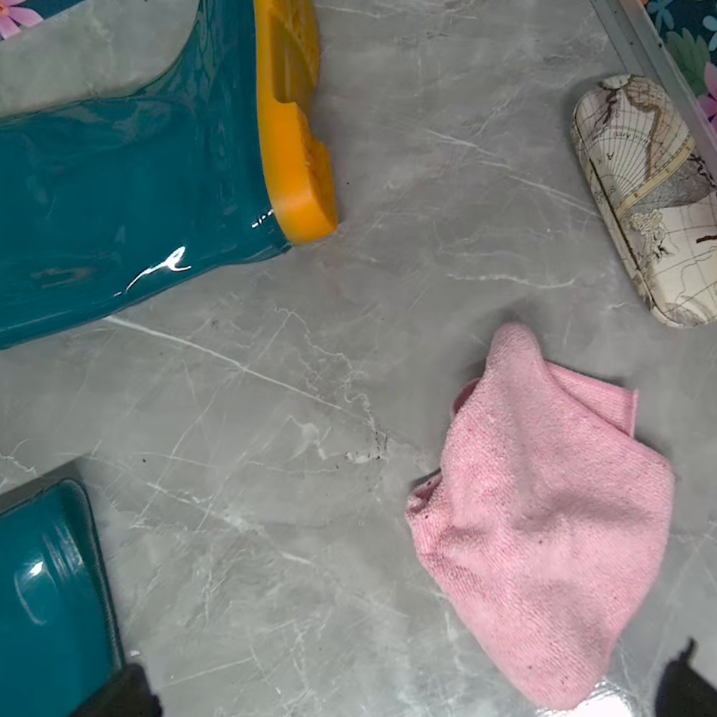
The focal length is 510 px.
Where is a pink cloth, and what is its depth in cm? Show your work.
Pixel: (540, 516)
Edge pixels: (478, 640), (610, 385)
Span in pixels = √((610 - 478)² + (640 - 385)²) = 287 px
Actual span ≈ 16.8 cm
Distance from the camera = focal length · actual span / span in pixels = 510 · 16.8 / 287 = 29.9 cm
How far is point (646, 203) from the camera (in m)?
0.31
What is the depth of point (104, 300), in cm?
34.7
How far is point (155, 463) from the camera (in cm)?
35.6
